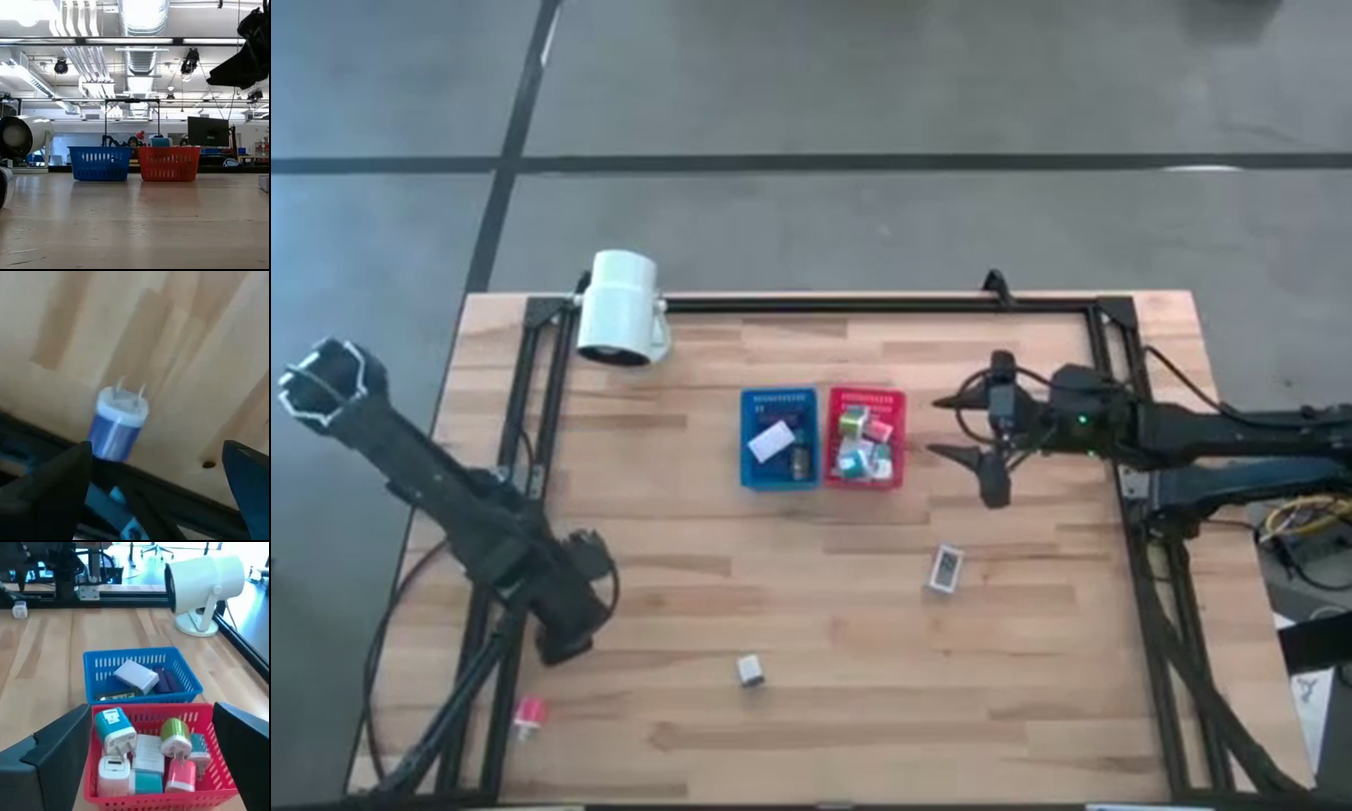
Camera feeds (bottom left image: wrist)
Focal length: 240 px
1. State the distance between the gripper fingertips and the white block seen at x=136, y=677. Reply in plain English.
The Euclidean distance from the gripper fingertips to the white block seen at x=136, y=677 is 24.9 cm.
